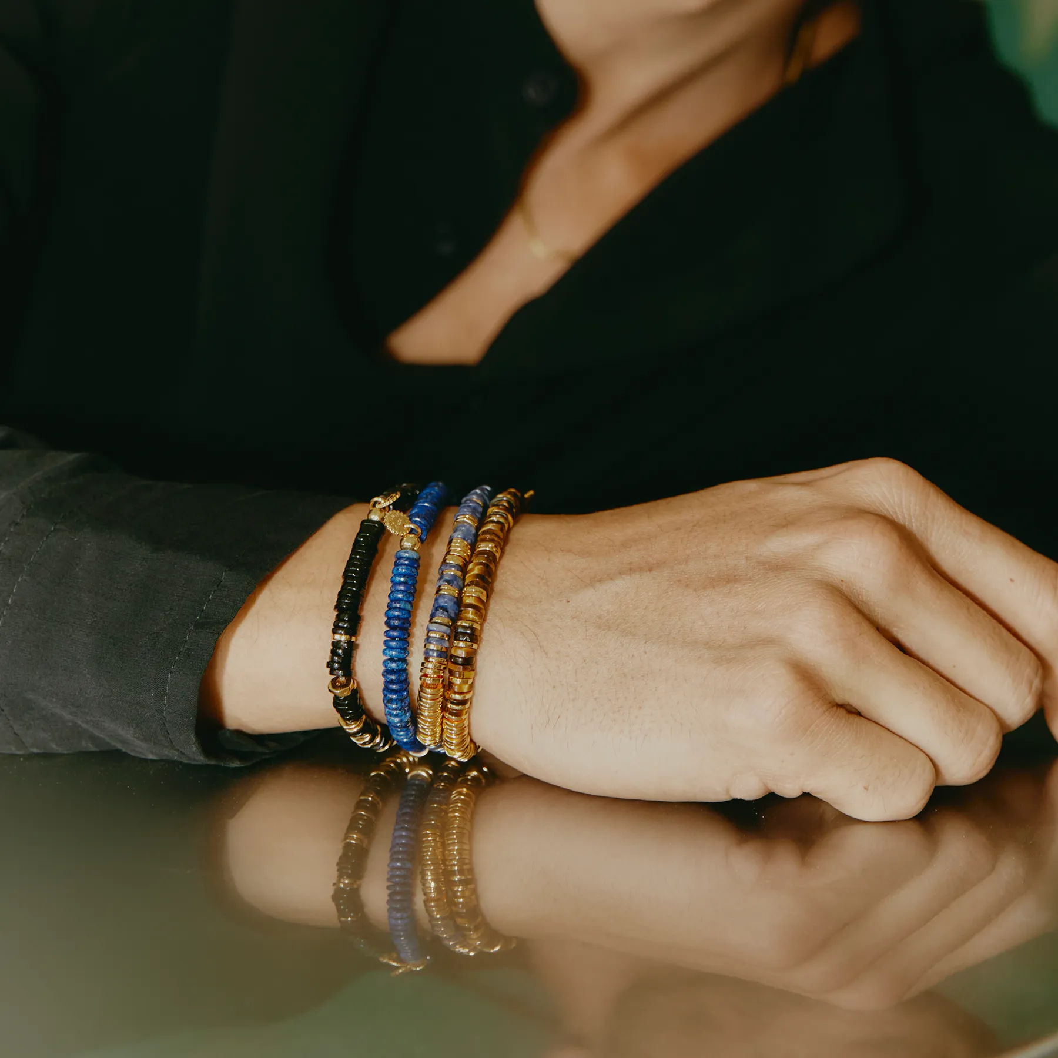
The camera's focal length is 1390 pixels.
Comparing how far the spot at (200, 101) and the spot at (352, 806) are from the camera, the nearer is the spot at (352, 806).
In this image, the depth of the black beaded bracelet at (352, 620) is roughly 336 millimetres.
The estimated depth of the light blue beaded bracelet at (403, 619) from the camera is 336 millimetres.
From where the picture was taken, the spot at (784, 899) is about 287 millimetres away.
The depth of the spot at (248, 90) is 457 millimetres.
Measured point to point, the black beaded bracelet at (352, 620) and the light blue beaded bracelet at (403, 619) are 12 millimetres apart.
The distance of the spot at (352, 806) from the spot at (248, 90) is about 253 millimetres.
